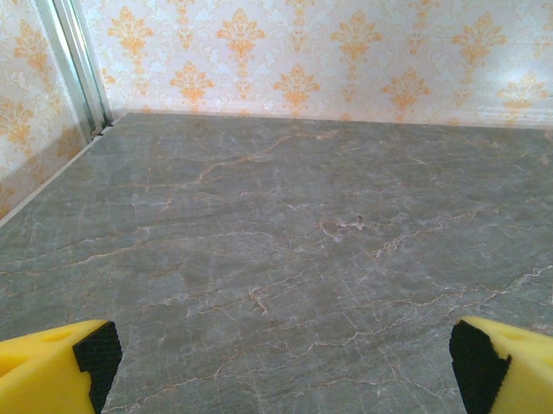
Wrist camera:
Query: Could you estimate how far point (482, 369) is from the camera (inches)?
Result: 3.1 in or so.
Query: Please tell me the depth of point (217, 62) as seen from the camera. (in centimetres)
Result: It's roughly 45.2 cm from the lens.
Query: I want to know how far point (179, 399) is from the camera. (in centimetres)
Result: 17.7 cm or so.
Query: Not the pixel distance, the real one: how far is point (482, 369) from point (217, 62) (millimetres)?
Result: ~455 mm
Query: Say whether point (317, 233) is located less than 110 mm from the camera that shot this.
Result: Nope
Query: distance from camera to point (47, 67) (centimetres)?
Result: Point (47, 67) sits about 41.7 cm away.
